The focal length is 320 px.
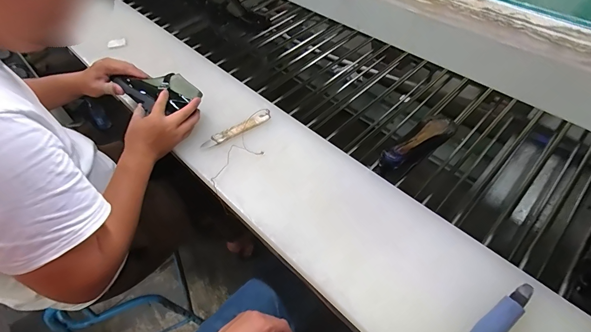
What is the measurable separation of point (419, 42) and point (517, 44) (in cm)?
14.2

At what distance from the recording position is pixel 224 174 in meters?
0.635

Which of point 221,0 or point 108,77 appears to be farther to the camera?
point 221,0

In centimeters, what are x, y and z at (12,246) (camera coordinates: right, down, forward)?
(-33.7, 9.6, 38.2)

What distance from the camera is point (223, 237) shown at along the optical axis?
1.238 meters

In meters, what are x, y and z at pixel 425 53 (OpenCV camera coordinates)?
(0.193, -0.167, 0.476)

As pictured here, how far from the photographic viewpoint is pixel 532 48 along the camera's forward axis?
0.349 metres

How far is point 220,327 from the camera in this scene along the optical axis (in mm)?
579

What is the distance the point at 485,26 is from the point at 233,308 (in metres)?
0.593

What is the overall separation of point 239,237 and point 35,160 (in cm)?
92.2

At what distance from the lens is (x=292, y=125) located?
698mm

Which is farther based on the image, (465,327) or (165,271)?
(165,271)

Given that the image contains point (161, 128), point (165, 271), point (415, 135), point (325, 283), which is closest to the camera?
point (325, 283)

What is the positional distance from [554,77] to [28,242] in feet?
2.161

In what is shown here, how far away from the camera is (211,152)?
66.6cm

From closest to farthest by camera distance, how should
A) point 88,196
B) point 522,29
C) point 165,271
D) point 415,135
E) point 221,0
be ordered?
point 522,29, point 88,196, point 415,135, point 221,0, point 165,271

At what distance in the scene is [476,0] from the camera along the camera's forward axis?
1.252 feet

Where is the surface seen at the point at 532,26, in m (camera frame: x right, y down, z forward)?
(0.253, -0.149, 0.343)

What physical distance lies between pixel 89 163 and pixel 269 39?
798 mm

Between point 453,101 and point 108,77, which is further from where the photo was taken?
point 453,101

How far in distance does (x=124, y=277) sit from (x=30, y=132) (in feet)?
1.383

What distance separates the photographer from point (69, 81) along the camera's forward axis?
68.8 centimetres

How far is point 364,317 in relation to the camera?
47.1 cm
